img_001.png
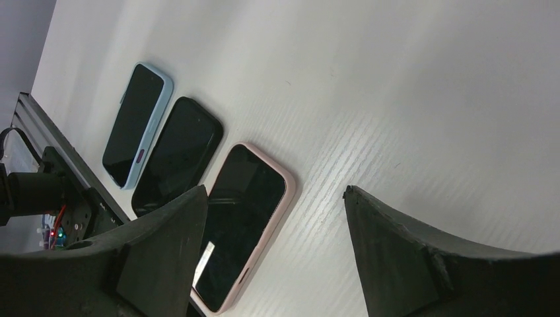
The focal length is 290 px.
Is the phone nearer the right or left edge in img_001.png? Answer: left
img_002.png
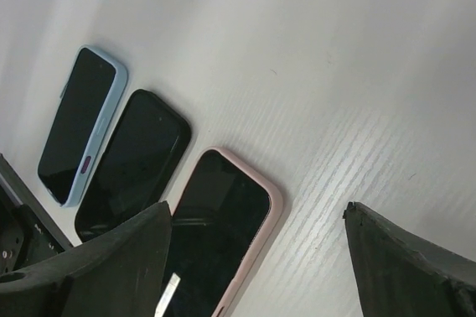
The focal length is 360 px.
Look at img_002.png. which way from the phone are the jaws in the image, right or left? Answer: right
